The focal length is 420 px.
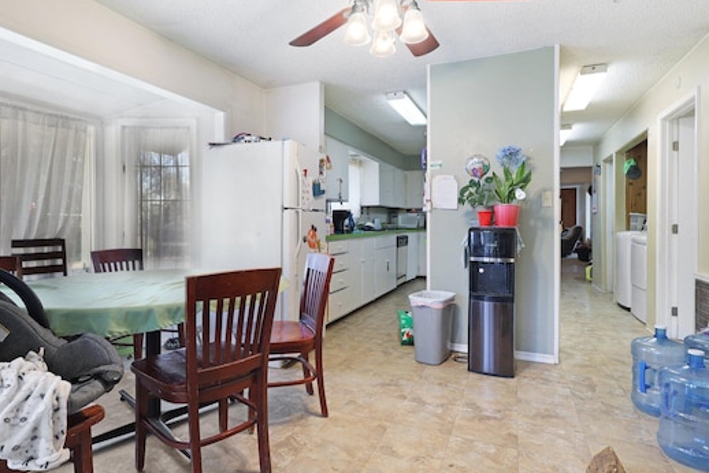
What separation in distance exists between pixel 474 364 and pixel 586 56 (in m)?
2.56

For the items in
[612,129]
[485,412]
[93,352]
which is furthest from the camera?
[612,129]

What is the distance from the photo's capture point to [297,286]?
3327mm

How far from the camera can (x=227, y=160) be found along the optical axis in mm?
3250

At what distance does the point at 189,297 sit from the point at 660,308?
4125mm

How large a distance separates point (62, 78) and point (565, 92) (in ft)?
14.8

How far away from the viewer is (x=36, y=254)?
2855 mm

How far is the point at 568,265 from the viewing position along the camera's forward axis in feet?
32.6

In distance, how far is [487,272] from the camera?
3025 millimetres

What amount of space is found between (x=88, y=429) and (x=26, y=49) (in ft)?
7.71

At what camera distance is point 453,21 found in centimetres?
273

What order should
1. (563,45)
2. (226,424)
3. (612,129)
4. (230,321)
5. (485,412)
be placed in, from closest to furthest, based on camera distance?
(230,321)
(226,424)
(485,412)
(563,45)
(612,129)

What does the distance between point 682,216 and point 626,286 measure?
1.59m

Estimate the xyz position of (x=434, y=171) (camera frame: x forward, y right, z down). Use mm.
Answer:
(3566, 663, -550)

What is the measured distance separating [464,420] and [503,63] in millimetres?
2591

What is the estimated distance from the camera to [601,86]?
13.7 feet

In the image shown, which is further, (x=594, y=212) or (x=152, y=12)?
(x=594, y=212)

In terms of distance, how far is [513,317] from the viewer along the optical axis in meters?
3.01

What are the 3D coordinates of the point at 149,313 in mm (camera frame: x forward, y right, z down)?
(1569, -791, 298)

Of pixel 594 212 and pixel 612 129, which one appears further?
pixel 594 212

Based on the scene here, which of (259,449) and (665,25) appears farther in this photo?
(665,25)

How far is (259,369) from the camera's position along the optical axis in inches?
68.9

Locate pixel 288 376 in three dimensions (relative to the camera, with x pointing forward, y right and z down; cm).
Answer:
(295, -48, 99)
